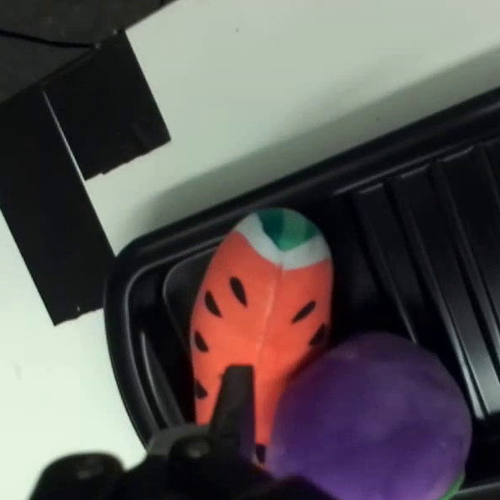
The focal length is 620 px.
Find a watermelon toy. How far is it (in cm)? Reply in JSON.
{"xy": [260, 314], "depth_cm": 22.3}
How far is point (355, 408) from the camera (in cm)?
22.1
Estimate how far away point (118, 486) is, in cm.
10.5
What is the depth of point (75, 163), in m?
0.30
